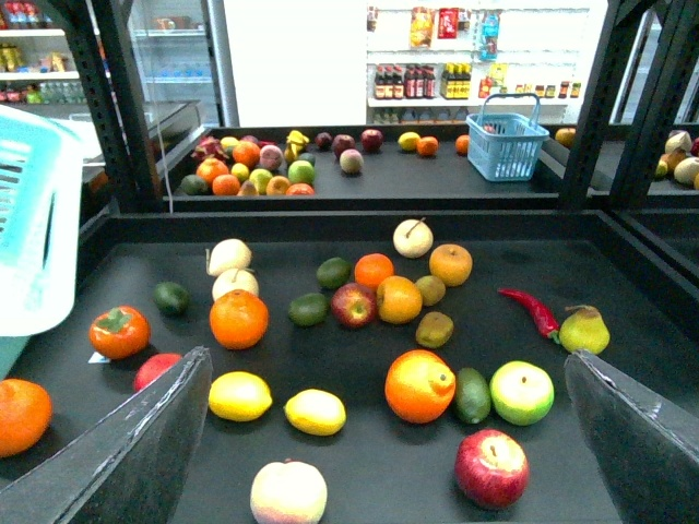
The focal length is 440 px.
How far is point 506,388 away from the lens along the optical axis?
590 mm

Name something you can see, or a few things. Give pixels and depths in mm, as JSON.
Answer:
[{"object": "red apple", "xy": [489, 466], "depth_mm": 479}, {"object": "green apple", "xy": [521, 391], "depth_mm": 579}, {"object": "red chili", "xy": [531, 310], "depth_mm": 800}]

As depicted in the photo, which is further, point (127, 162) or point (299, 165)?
point (299, 165)

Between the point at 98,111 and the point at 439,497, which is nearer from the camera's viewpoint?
the point at 439,497

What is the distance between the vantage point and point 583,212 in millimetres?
1054

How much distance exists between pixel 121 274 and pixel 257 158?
26.49 inches

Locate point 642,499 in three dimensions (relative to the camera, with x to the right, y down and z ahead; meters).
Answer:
(0.053, 0.042, 0.078)

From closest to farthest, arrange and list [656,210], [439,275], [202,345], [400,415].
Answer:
[400,415], [202,345], [439,275], [656,210]

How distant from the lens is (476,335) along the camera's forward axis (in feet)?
2.497

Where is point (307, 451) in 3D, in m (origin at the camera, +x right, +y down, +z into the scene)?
(-0.055, 0.240, 0.565)

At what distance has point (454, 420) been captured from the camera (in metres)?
0.595

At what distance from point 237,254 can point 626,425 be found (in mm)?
861

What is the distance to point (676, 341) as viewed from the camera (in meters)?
0.732

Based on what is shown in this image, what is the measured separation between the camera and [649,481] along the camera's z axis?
76 millimetres

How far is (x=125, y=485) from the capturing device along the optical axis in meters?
0.069

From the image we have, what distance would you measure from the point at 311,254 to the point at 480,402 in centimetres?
53.4

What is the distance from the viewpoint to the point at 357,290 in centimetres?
76.8

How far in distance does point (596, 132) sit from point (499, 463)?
2.798 feet
